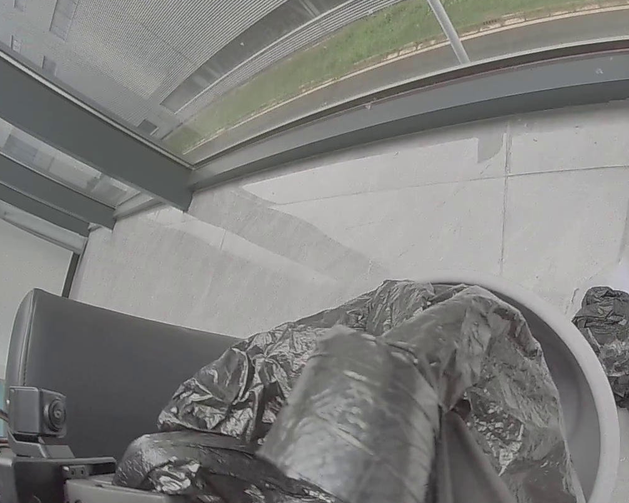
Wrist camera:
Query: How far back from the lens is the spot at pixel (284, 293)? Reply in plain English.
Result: Maybe 0.711 meters.
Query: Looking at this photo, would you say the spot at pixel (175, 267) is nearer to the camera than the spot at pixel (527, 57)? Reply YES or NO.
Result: NO
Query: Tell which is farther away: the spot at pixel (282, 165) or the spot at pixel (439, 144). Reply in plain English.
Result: I'd go with the spot at pixel (282, 165).
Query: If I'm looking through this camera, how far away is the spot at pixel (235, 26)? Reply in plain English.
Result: Maybe 0.563 meters.
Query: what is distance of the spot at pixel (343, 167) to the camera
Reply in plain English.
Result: I'd estimate 0.704 meters.
